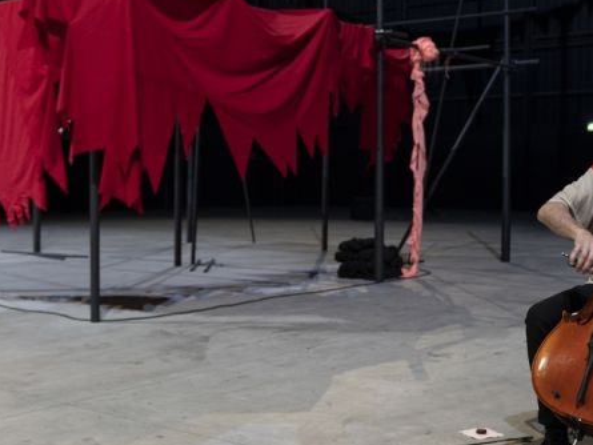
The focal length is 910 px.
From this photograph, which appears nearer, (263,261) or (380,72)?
(380,72)

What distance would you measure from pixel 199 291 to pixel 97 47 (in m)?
2.43

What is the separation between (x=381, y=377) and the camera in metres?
4.15

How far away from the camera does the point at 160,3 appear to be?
18.0 ft

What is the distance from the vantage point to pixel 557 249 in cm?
1033

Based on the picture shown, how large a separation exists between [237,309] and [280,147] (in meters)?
1.14

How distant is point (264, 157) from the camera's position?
2088 cm

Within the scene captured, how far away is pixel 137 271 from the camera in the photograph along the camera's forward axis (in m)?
8.55

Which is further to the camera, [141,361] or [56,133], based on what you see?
[56,133]

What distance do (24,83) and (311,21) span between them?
197cm

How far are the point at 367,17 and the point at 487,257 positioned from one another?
1201 cm

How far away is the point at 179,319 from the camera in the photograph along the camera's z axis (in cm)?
585

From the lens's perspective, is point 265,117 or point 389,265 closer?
point 265,117

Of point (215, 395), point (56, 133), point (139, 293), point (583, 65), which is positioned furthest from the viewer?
point (583, 65)

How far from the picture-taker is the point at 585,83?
17.5m

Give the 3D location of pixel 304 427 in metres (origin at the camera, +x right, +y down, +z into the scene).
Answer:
(0.03, 0.75, 3.36)

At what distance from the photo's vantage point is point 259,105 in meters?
6.06

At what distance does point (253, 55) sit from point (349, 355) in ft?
7.58

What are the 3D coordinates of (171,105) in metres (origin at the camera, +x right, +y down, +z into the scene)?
(-0.75, -0.70, 5.55)

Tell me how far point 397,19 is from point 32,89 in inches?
594

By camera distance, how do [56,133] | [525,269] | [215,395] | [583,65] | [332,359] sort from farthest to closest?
[583,65]
[525,269]
[56,133]
[332,359]
[215,395]

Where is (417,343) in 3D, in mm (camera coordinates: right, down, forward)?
(662, 658, 4974)

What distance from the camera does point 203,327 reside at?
18.2 feet
